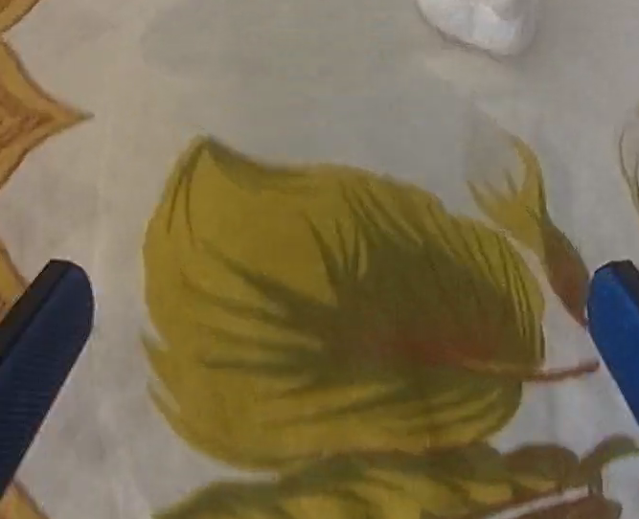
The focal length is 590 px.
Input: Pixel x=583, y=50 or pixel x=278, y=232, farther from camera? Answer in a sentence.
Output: In this photo, of pixel x=583, y=50 and pixel x=278, y=232, the more distant one is pixel x=583, y=50.
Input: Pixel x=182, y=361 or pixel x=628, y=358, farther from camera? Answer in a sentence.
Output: In this photo, of pixel x=182, y=361 and pixel x=628, y=358, the more distant one is pixel x=182, y=361.
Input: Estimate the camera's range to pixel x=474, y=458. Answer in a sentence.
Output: The z-distance from the camera to pixel x=474, y=458 is 13.9 centimeters.
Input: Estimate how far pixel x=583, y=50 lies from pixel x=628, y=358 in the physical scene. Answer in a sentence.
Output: From pixel x=628, y=358 to pixel x=583, y=50 it is 13.6 centimeters.
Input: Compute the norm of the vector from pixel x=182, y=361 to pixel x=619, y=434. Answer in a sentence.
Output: The distance from pixel x=182, y=361 to pixel x=619, y=434 is 11.6 centimeters.
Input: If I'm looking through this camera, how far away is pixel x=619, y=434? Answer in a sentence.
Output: The camera depth at pixel x=619, y=434 is 14.4 centimeters.
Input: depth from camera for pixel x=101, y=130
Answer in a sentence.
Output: The depth of pixel x=101, y=130 is 15.4 centimeters.
